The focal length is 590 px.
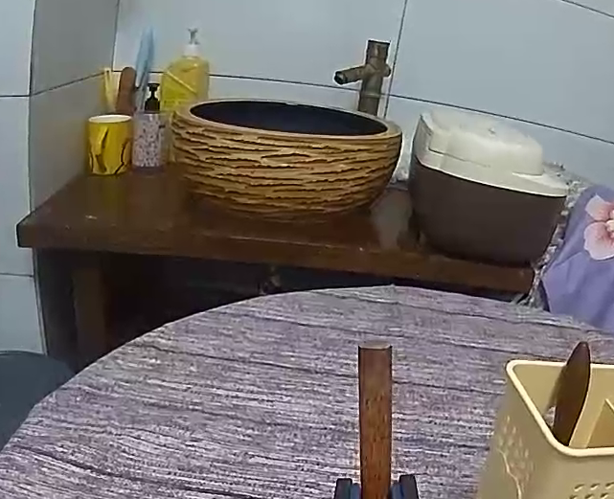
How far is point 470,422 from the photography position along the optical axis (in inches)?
18.82

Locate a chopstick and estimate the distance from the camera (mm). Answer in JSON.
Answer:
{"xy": [375, 411], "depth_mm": 110}

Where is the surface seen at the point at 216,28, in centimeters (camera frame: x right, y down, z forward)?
(-19.9, -47.3, 118.1)

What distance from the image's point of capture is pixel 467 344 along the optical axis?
60.8cm

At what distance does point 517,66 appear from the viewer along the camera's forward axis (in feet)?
3.981

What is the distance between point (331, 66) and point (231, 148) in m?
0.473

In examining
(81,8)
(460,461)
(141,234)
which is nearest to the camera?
(460,461)

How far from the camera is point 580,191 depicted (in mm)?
984

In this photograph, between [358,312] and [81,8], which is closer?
[358,312]

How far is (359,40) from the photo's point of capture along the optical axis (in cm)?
119.6

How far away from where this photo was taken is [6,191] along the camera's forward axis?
0.876 m

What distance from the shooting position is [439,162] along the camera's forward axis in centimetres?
82.3

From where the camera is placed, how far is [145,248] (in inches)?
33.38

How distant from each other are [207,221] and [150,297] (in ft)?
0.978

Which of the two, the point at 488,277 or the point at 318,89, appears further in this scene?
the point at 318,89

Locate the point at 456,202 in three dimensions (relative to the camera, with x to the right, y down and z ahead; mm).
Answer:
(212, -70, 823)

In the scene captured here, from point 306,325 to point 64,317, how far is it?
2.000 feet

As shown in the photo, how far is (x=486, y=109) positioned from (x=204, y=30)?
0.636 m
